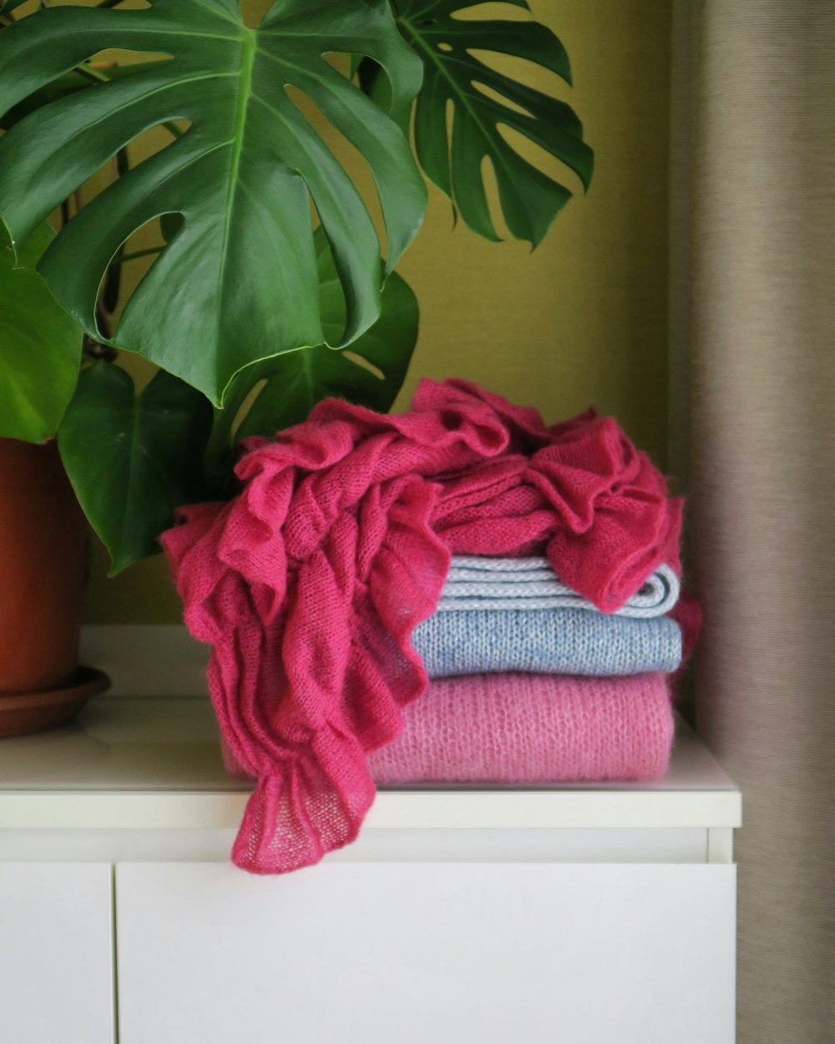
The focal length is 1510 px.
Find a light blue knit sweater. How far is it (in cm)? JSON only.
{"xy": [546, 642], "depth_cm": 111.1}
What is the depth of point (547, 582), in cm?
111.6
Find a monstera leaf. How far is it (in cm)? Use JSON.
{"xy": [134, 456], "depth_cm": 121.5}
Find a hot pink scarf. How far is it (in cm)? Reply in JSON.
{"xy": [380, 577], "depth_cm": 109.4}
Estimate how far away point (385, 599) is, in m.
1.086
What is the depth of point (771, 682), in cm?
120.4
